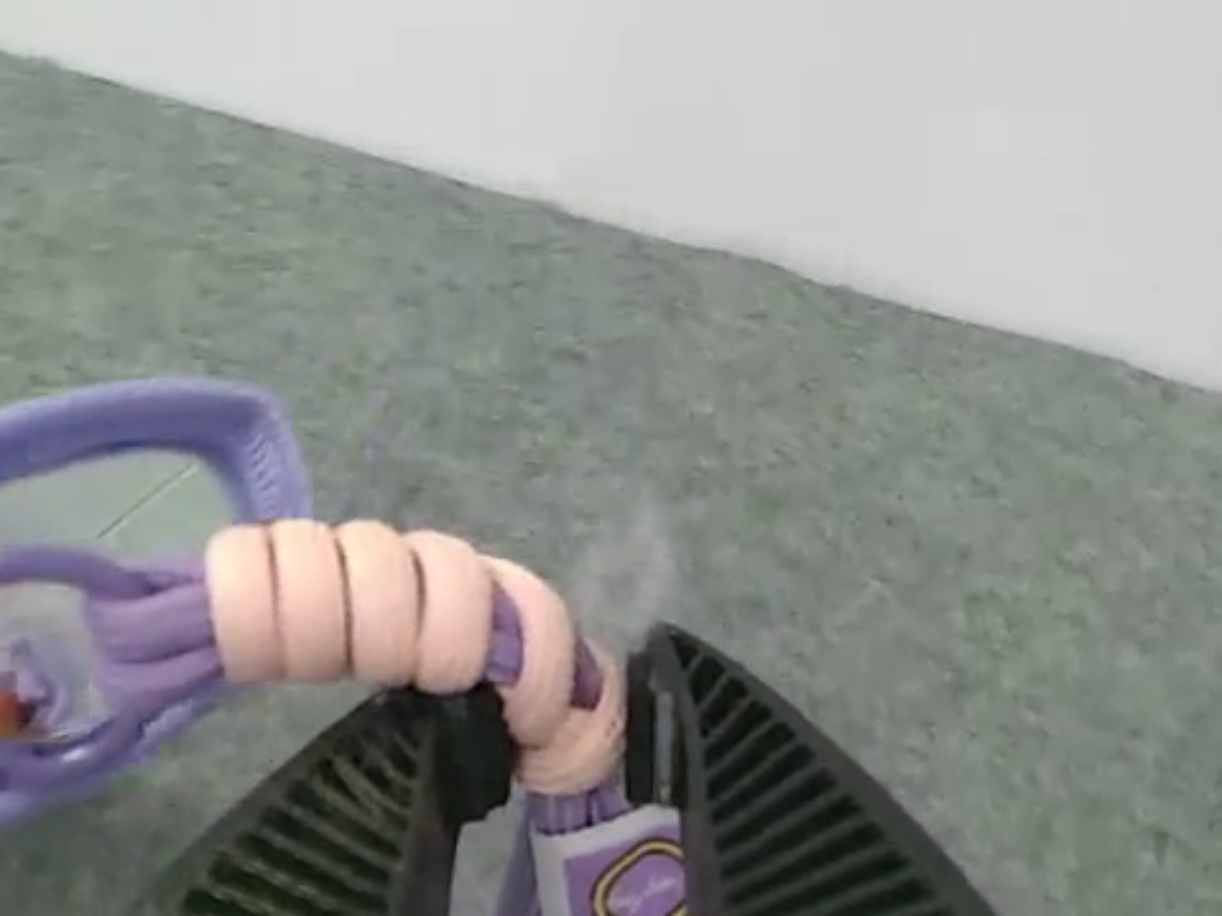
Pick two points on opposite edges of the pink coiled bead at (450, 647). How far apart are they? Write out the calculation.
Physical span ≈ 4.4 cm
Edges: (205, 558), (625, 711)
Span in the image = √((625 − 205)² + (711 − 558)²) = 447 px
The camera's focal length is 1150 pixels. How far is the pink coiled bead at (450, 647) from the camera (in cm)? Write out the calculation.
Distance from the camera = focal length × physical span / span in the image = 1150 × 4.4 / 447 = 11.3 cm
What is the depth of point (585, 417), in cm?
42.1
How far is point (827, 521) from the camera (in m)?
0.419
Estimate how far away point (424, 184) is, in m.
0.492
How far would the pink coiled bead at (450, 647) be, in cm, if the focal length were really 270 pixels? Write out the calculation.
Distance from the camera = focal length × physical span / span in the image = 270 × 4.4 / 447 = 2.7 cm
